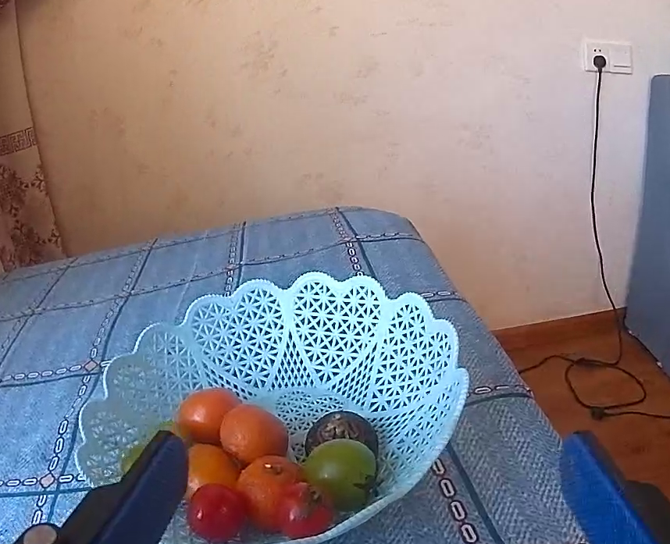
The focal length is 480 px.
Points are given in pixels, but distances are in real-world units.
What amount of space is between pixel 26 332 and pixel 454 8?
1117 mm

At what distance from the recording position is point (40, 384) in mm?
356

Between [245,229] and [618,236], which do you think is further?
[618,236]

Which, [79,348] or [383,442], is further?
[79,348]

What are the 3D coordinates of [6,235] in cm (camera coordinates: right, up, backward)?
(-85.2, 10.9, -103.2)

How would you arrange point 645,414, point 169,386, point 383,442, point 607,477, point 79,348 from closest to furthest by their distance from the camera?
point 607,477
point 383,442
point 169,386
point 79,348
point 645,414

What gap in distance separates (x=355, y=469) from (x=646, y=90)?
1.45 m

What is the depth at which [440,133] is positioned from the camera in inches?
45.87

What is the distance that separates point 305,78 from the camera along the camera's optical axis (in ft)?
3.56

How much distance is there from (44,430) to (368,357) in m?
0.25

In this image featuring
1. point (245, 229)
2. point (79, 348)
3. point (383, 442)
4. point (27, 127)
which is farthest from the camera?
point (27, 127)

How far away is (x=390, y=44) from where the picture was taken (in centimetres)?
106.6

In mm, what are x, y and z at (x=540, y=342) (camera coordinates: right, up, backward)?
(665, -223, -1445)

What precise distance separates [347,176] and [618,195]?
0.83m

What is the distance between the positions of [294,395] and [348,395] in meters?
0.04

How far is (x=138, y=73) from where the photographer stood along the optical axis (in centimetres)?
103.9

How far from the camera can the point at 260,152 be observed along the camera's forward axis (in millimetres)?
1152

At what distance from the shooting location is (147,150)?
3.675 feet

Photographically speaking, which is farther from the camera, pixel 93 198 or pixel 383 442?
pixel 93 198

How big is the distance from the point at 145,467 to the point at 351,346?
23.5 centimetres

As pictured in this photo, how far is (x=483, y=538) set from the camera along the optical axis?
195 mm

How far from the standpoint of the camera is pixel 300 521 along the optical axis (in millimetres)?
180

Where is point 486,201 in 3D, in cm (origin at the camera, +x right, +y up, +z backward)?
(40.7, 19.5, -125.4)
